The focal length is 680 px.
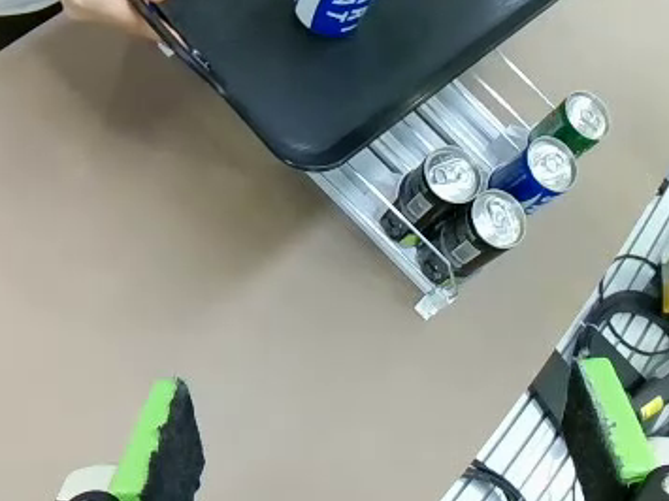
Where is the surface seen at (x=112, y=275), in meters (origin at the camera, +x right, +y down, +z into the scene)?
(-0.191, 0.024, 0.568)

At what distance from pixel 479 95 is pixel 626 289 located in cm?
38.0

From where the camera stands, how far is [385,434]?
0.598 meters

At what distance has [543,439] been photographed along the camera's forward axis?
799 mm

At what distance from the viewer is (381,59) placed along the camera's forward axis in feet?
1.740

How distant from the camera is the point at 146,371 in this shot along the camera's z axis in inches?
21.78

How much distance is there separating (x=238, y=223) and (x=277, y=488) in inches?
9.40

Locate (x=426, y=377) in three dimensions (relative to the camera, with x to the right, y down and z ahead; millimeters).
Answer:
(86, 119, 625)

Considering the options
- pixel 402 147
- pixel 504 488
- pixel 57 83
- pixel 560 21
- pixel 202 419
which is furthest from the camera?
pixel 560 21

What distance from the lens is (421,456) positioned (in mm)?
600

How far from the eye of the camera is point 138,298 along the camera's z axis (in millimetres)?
569

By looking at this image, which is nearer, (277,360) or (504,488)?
(277,360)

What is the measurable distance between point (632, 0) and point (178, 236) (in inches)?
29.27

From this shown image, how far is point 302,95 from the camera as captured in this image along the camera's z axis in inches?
19.59

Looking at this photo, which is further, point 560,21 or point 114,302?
point 560,21

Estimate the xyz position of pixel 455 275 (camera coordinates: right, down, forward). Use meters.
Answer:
(0.110, 0.024, 0.617)

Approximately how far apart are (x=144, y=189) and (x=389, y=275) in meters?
0.241

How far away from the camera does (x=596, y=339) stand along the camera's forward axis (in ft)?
2.781

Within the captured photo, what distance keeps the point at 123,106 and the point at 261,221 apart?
0.563ft

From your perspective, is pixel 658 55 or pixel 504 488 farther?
pixel 658 55

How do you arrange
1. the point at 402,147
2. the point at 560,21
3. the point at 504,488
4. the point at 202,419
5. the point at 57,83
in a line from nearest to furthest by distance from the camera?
the point at 202,419 → the point at 57,83 → the point at 402,147 → the point at 504,488 → the point at 560,21

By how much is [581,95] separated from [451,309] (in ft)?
0.788

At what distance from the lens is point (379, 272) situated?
2.110 feet
